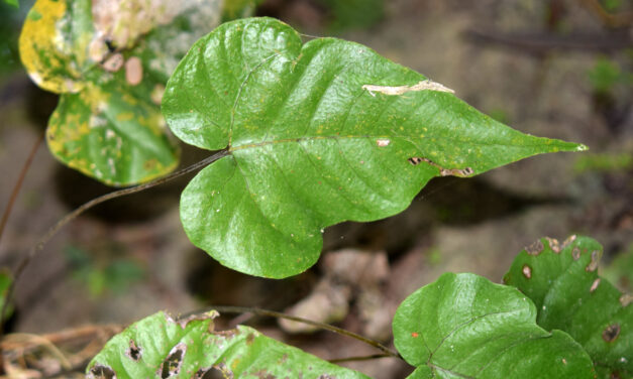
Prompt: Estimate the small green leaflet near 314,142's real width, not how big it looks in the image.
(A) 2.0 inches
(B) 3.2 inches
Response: A

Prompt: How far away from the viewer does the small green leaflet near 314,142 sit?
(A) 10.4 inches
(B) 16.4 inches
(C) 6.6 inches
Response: C

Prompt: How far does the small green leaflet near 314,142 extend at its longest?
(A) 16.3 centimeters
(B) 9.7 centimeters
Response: B

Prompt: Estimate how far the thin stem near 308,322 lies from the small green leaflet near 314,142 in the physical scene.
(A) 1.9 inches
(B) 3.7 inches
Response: A

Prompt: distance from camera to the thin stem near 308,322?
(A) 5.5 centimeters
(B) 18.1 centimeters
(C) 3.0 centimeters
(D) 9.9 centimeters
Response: B

